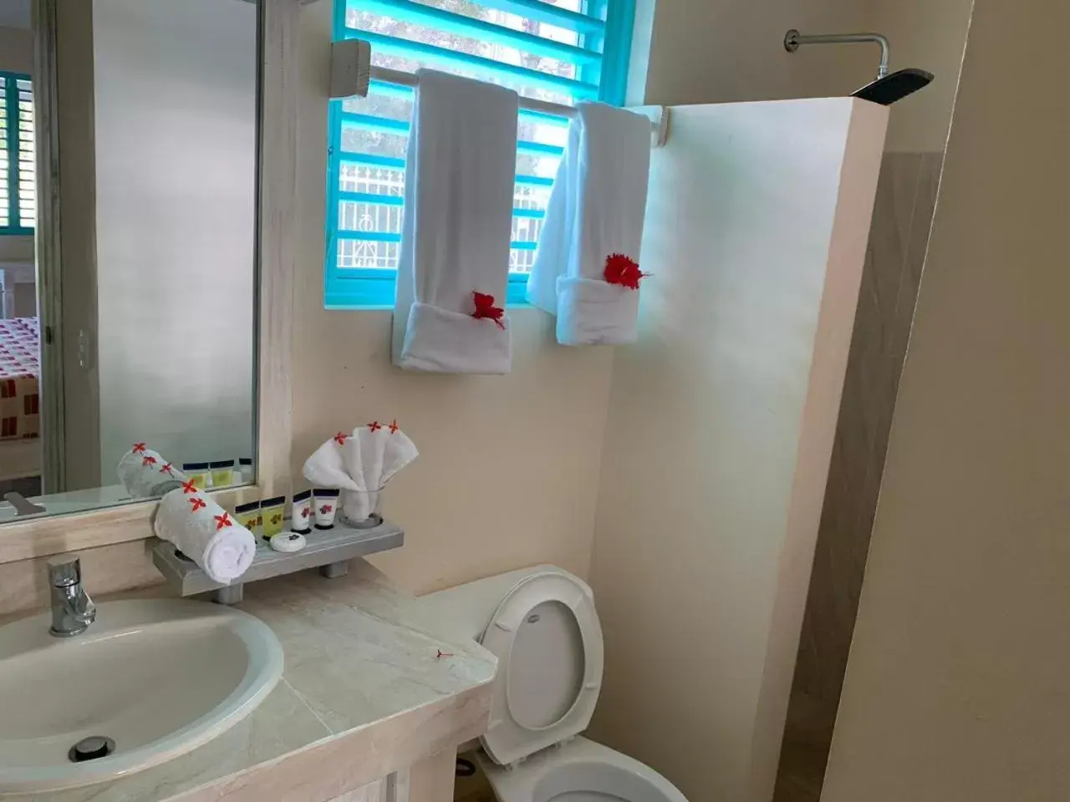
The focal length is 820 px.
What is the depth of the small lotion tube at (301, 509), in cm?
140.9
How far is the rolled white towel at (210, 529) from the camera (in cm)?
124.9
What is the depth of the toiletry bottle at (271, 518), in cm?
138.2
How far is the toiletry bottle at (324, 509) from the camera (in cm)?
143.9
